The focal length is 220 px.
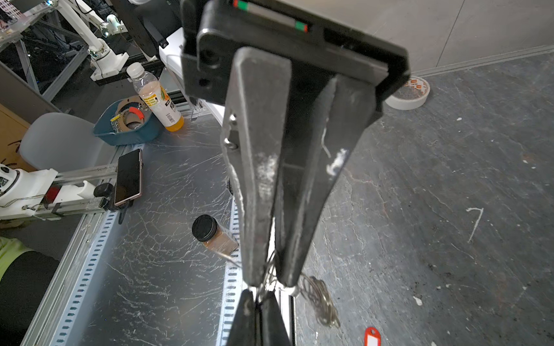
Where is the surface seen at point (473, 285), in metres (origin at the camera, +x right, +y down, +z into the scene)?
(0.295, 0.159, 0.350)

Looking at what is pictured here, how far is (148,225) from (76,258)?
20.1 centimetres

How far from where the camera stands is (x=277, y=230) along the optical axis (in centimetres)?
9.4

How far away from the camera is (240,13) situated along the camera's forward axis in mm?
80

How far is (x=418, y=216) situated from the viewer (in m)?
0.415

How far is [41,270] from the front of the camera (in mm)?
549

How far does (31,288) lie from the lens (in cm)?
51.7

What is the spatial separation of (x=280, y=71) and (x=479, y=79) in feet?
2.268

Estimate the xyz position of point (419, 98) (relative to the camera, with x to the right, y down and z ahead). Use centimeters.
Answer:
(32.7, -16.0, 53.2)

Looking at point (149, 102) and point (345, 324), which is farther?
point (149, 102)

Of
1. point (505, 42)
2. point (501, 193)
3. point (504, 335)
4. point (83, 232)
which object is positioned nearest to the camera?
point (504, 335)

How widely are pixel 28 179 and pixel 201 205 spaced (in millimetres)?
575

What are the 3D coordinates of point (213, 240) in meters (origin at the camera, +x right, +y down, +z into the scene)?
(-0.113, 0.110, 0.366)

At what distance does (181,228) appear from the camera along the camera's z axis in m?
0.490

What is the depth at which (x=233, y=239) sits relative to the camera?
0.426m

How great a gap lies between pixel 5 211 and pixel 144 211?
0.453 m

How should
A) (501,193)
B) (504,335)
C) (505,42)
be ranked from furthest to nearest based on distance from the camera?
(505,42) > (501,193) > (504,335)

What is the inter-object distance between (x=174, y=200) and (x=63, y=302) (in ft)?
1.031

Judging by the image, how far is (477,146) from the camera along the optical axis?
0.466 m

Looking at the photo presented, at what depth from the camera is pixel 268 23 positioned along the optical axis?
82 mm

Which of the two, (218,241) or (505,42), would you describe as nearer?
(218,241)

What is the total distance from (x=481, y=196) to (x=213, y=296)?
20.34 inches

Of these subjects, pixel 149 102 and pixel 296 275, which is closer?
pixel 296 275
